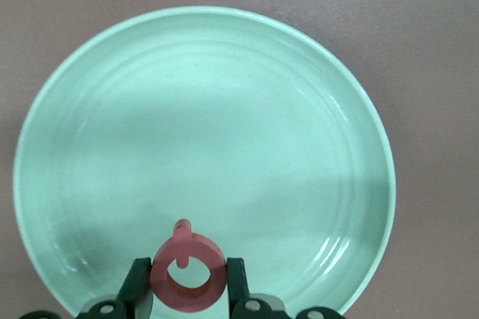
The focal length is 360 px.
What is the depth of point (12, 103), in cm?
20.5
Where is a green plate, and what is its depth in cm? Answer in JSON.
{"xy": [211, 116], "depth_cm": 19.9}
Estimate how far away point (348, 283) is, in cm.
19.7
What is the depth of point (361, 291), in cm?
19.2
